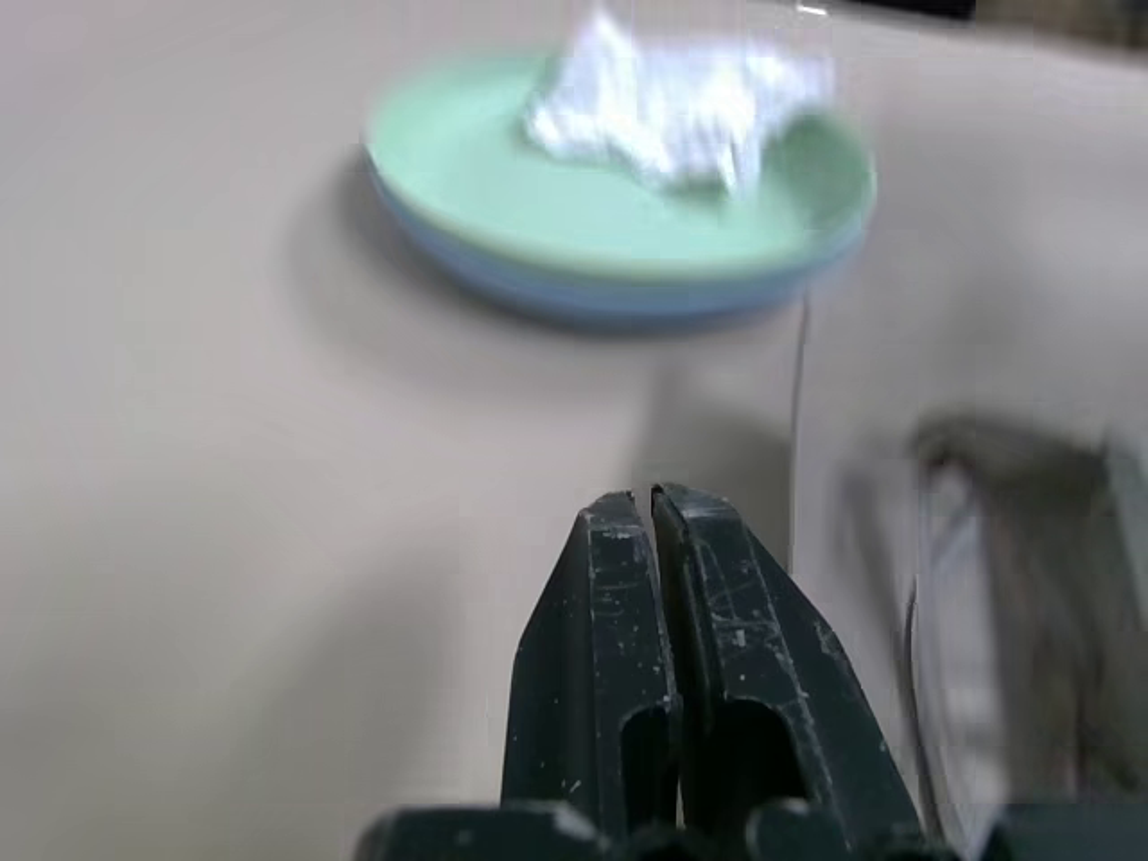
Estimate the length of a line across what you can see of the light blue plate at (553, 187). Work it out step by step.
Actual size ~ 16.2 cm
Opposite edges: (366, 145), (844, 254)
Size in the image = sqrt((844 - 366)**2 + (254 - 145)**2) = 490 px
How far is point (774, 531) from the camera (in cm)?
18.2
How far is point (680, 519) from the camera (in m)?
0.083
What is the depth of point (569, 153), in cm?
29.0
